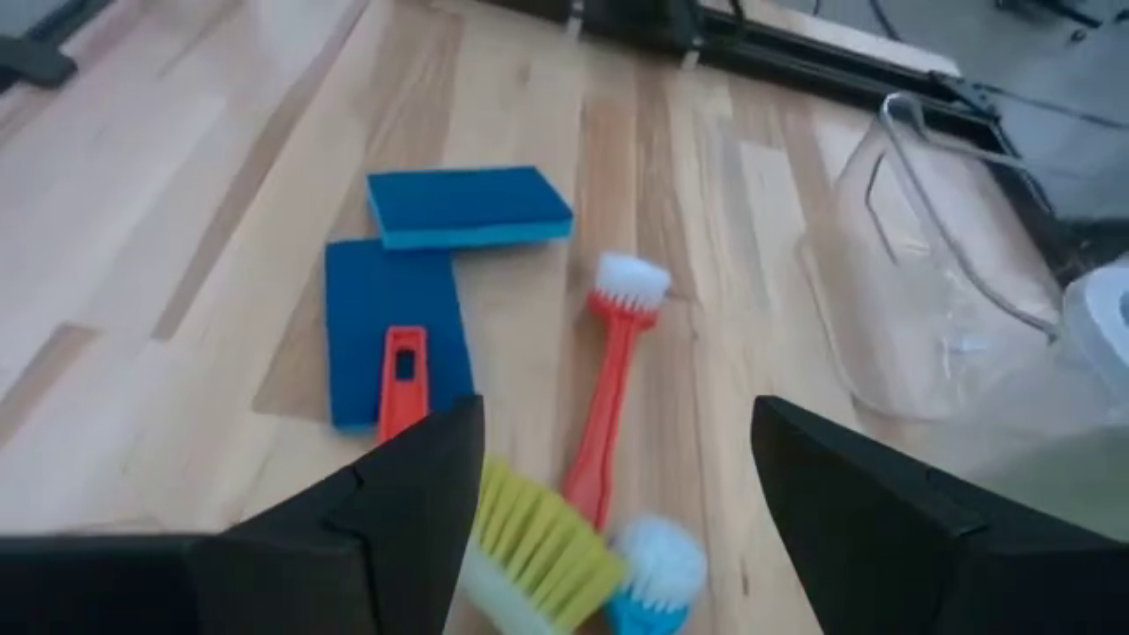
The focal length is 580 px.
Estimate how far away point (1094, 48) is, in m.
3.646
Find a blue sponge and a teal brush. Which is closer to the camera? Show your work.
Blue sponge: pixel (496, 205), depth ≈ 32.5 cm
Teal brush: pixel (657, 545), depth ≈ 22.3 cm
Compare the depths: 22.3 < 32.5
Closer: teal brush
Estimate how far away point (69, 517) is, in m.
0.217
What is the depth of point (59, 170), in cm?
30.1
